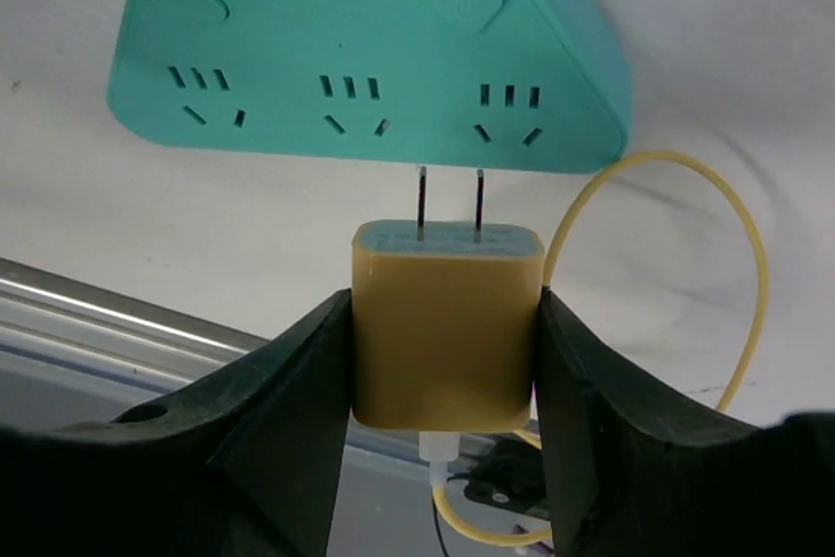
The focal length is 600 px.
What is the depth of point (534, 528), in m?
0.406
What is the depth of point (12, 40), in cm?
19.7
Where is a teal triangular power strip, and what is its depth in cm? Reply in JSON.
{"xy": [395, 14], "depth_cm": 13.6}
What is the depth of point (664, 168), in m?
0.206
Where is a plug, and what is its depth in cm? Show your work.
Position in the image: (445, 291)
Endpoints: (443, 430), (449, 222)
Size in pixels = √((449 − 443)² + (430 − 222)²) = 208 px
Physical size ≈ 4.7 cm
Distance = focal length × physical size ÷ size in pixels = 600 × 4.7 ÷ 208 = 13.6 cm
